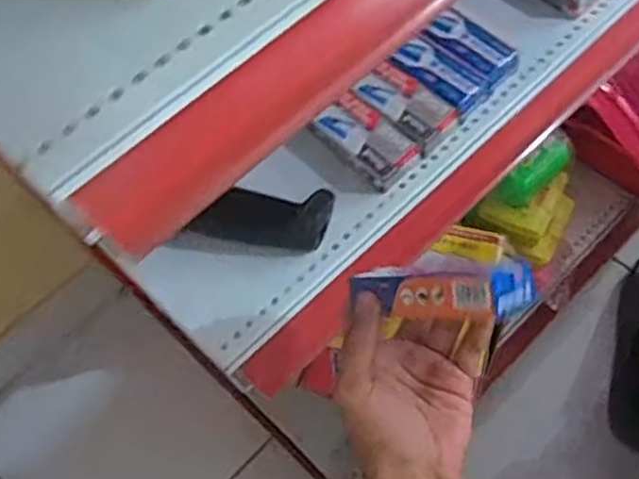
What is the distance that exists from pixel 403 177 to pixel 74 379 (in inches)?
27.72

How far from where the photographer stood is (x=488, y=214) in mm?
825

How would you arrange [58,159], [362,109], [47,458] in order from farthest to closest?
[47,458] > [362,109] > [58,159]

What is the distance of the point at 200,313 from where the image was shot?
1.789 feet

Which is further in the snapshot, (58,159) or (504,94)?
(504,94)

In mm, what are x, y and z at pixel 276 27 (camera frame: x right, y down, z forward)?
(-18, -101, 358)

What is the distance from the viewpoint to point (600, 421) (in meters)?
0.93

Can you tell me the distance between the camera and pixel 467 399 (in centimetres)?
41.5

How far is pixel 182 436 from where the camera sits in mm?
1045

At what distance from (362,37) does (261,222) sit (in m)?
0.22

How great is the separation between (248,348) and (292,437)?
14.98 inches

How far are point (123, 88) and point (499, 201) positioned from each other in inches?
22.42

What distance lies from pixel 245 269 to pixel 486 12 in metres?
0.31

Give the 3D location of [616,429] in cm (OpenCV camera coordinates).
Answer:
(41.8, 26.7, 92.6)

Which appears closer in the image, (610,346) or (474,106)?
(474,106)

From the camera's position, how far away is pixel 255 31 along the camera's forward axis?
0.35m

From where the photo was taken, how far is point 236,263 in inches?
22.07

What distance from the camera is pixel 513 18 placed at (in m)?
0.63

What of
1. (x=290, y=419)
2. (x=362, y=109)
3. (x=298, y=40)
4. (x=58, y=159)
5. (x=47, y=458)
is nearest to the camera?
(x=58, y=159)

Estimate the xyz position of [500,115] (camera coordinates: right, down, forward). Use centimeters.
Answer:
(15.8, -10.6, 59.9)

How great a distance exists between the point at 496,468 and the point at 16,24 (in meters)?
0.79

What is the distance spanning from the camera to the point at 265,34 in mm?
356

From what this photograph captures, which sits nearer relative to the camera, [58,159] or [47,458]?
[58,159]
